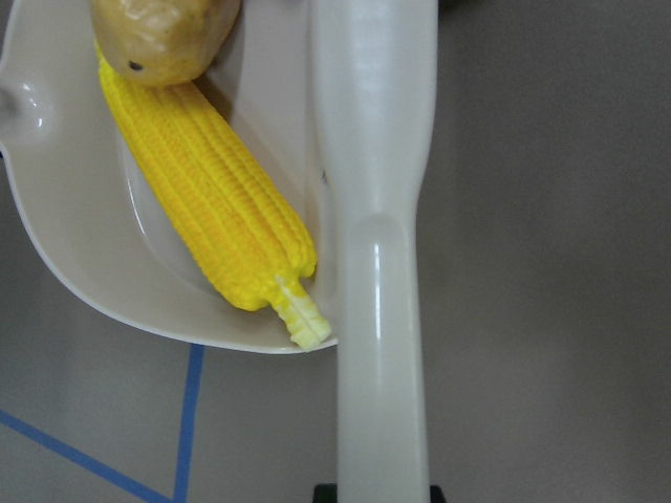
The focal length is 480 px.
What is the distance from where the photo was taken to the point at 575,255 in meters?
0.201

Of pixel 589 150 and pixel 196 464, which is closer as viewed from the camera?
pixel 589 150

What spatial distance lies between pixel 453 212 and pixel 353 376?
11.4 centimetres

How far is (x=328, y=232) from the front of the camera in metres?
0.234

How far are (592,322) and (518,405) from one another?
0.159 ft

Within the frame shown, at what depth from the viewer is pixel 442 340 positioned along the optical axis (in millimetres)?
226

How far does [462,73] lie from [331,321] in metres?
0.126

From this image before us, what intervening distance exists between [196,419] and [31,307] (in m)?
0.160

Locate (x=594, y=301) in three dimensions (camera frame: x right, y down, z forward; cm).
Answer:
(10.6, 2.1, 19.9)

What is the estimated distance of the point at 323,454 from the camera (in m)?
0.257

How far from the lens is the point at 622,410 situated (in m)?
0.197

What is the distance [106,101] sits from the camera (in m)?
0.271

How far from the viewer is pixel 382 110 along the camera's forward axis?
136 millimetres

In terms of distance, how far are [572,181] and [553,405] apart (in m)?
0.095

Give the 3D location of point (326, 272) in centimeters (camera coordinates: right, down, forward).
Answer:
(-0.5, 1.1, 23.3)

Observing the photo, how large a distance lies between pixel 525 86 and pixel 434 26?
0.079 metres

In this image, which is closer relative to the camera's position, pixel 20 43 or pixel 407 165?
pixel 407 165

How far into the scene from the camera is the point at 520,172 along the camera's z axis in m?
0.207

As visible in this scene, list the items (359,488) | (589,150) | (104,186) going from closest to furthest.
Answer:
1. (359,488)
2. (589,150)
3. (104,186)

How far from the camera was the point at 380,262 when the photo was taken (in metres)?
0.133

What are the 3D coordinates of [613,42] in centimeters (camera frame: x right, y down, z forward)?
(10.8, -8.1, 18.9)

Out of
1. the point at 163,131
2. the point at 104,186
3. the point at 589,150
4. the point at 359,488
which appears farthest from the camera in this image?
the point at 104,186

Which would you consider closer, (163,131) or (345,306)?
(345,306)
